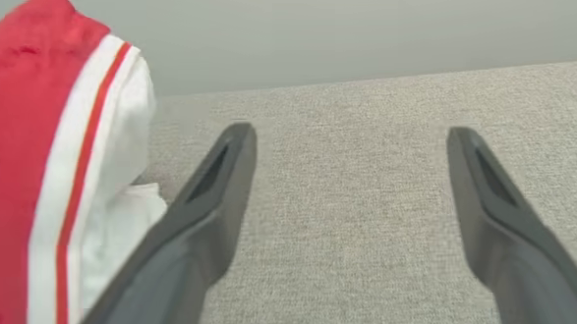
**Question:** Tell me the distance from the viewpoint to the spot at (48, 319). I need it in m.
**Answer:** Looks like 0.16 meters.

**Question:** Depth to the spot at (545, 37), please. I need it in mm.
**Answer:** Somewhere near 539 millimeters.

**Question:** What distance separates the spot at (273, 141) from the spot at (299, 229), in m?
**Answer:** The distance is about 0.09 meters.

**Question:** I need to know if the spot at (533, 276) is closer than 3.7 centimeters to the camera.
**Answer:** no

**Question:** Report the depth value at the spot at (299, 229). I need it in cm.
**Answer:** It's roughly 26 centimeters from the lens.

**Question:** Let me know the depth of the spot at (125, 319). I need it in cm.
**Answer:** Its depth is about 7 centimeters.

